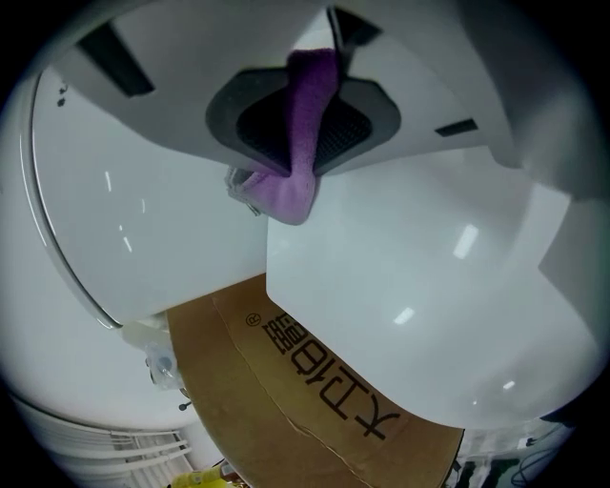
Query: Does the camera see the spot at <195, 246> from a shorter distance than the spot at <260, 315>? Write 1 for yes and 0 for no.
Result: 1
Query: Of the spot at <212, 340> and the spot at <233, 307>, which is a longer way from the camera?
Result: the spot at <233, 307>
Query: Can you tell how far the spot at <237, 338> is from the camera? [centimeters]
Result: approximately 25.3 centimeters
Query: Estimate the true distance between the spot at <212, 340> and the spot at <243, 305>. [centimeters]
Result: approximately 10.8 centimeters
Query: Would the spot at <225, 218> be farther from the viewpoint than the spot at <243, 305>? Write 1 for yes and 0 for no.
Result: 0
